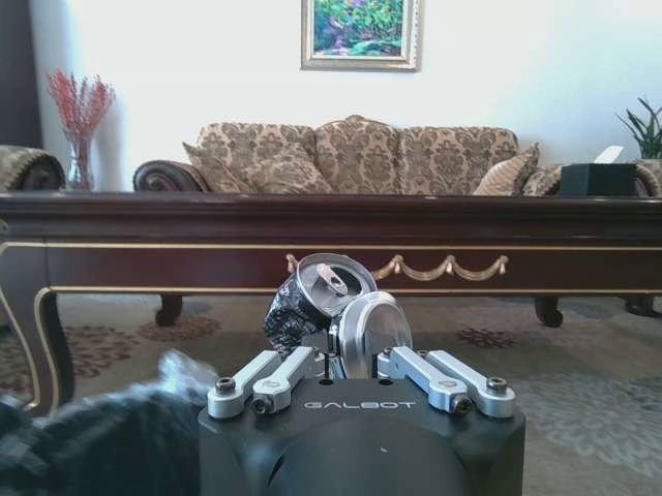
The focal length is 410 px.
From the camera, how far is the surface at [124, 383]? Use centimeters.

roughly 107.2 cm

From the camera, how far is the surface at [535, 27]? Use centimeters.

roughly 271.9 cm

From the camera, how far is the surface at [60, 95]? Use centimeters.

roughly 250.9 cm

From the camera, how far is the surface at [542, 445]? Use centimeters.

roughly 82.3 cm

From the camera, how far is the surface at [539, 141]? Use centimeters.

roughly 279.6 cm

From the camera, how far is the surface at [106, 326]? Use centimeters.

roughly 153.8 cm

